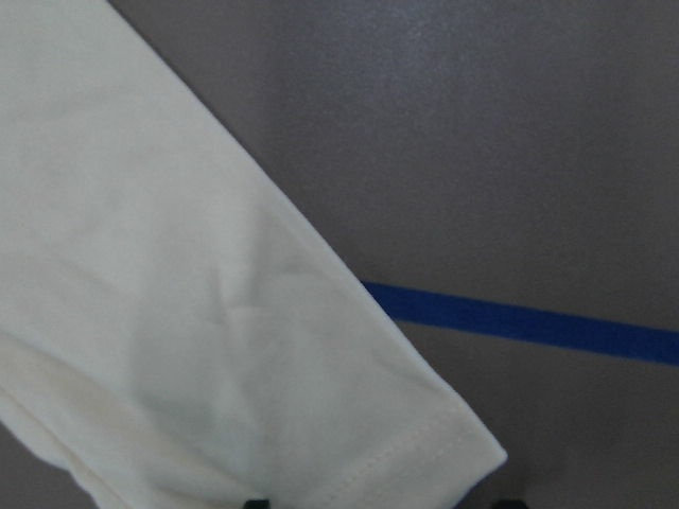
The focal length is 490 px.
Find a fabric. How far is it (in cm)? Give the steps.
Location: (198, 360)
Opposite edges: (18, 437), (288, 201)
Size in pixels = sqrt((288 - 18)**2 + (437 - 201)**2) = 359 px
Physical size ~ 10.8 cm
Depth = focal length * physical size / size in pixels = 490 * 10.8 / 359 = 14.7 cm
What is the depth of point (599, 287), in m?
0.15
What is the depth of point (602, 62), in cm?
14.6
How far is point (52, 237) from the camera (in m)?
0.15
